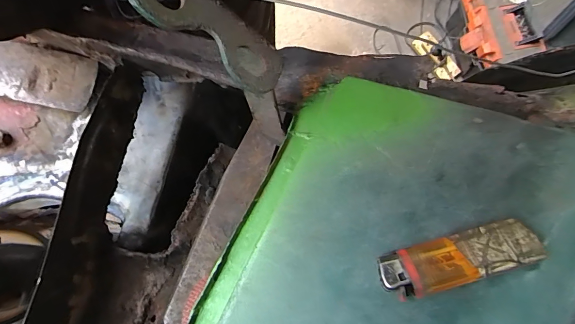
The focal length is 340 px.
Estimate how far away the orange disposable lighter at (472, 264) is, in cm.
17.3
